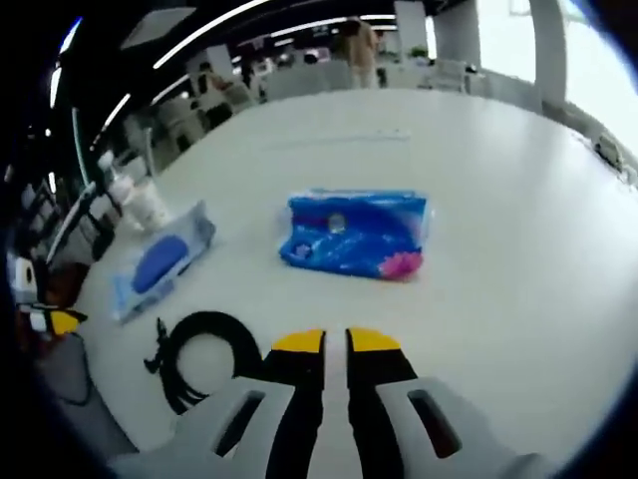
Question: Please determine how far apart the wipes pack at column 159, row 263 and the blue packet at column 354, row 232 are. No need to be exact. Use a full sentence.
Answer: The straight-line distance between the wipes pack at column 159, row 263 and the blue packet at column 354, row 232 is 0.25 m.

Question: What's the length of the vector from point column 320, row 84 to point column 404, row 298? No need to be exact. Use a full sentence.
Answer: The 3D distance between point column 320, row 84 and point column 404, row 298 comes to 1.06 m.

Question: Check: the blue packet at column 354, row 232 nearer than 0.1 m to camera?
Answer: No.

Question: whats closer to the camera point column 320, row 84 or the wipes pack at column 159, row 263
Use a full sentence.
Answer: In the comparison between point column 320, row 84 and the wipes pack at column 159, row 263, the closer to the camera is the wipes pack at column 159, row 263.

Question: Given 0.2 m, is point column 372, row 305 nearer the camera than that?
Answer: Yes.

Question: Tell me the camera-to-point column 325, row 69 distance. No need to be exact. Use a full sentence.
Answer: Point column 325, row 69 appears at a camera distance of 0.81 m.

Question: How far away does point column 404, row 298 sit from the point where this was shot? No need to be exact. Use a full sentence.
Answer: The camera is separated from point column 404, row 298 by 0.15 m.

